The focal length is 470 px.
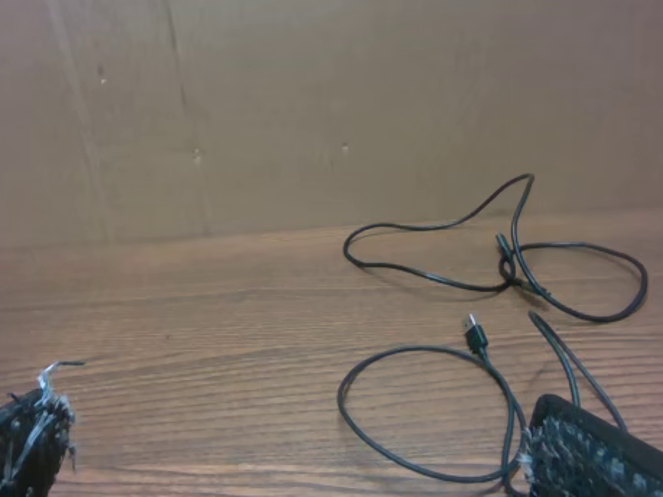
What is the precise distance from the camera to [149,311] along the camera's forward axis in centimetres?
47.7

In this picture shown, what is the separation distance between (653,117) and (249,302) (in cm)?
52.0

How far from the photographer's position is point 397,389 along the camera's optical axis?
35.4cm

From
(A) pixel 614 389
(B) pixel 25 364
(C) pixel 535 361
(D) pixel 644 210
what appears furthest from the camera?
(D) pixel 644 210

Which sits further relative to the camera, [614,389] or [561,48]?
[561,48]

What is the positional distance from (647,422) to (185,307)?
0.396m

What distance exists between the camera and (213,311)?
18.42 inches

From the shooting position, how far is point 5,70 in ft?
1.800

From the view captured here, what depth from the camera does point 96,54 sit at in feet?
1.779

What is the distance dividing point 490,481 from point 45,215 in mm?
634

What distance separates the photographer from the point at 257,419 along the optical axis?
33.6cm

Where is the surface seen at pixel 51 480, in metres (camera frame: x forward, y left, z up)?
(0.086, 0.053, -0.044)

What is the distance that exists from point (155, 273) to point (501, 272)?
38.9 cm

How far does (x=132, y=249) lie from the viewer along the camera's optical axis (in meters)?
0.620

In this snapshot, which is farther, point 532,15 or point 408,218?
point 408,218

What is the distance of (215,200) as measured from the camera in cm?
62.2

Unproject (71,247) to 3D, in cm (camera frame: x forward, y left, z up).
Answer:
(64.2, 36.9, 0.1)

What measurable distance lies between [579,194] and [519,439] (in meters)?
0.413

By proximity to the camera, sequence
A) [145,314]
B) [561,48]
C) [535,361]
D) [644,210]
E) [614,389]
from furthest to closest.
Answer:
[644,210]
[561,48]
[145,314]
[535,361]
[614,389]

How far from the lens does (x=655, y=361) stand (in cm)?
36.1

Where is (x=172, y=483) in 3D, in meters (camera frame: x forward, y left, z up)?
(0.293, 0.101, -0.150)

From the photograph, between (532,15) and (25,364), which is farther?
(532,15)

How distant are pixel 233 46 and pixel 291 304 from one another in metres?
0.309
